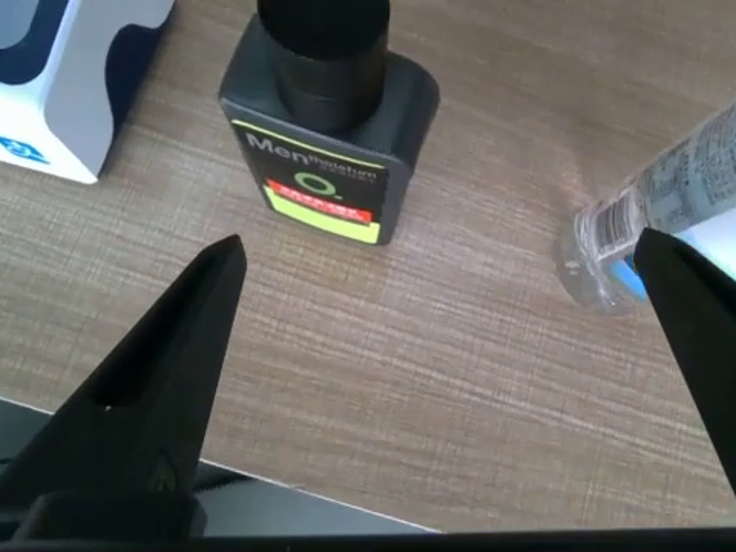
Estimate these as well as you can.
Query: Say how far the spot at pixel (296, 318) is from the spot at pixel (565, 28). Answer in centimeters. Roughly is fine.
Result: 22cm
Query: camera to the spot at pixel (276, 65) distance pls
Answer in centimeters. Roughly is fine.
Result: 13cm
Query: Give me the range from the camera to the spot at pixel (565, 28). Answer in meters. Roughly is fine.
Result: 0.28m
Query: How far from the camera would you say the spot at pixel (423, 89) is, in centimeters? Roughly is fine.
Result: 16cm
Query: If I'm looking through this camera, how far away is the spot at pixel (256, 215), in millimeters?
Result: 252mm
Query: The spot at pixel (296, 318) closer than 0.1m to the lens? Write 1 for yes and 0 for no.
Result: 0
